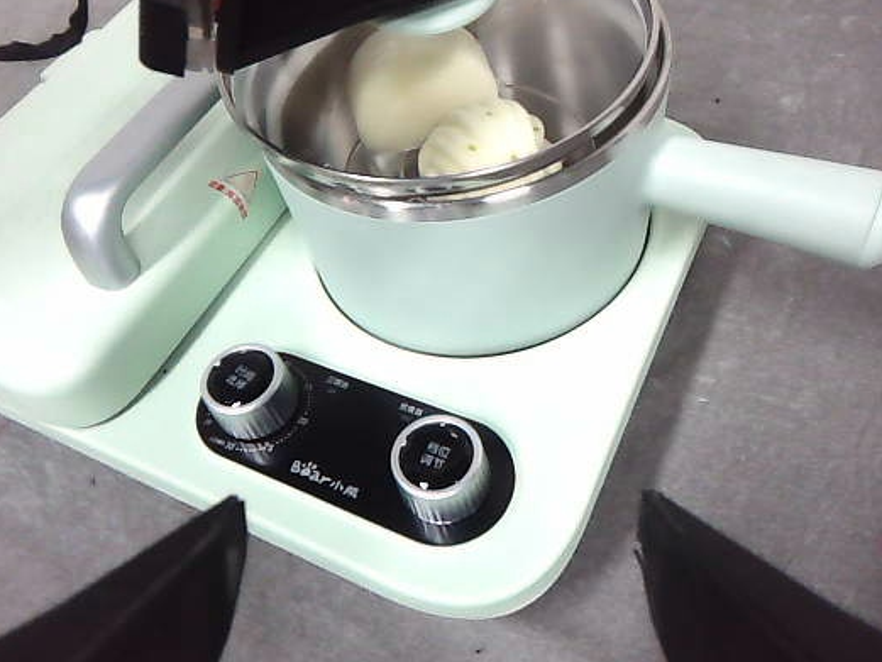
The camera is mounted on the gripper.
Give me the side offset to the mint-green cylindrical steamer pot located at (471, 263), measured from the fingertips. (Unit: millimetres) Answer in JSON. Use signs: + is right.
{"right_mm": 11}
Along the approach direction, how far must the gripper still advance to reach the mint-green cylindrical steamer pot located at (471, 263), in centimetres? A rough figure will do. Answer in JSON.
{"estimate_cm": 15}
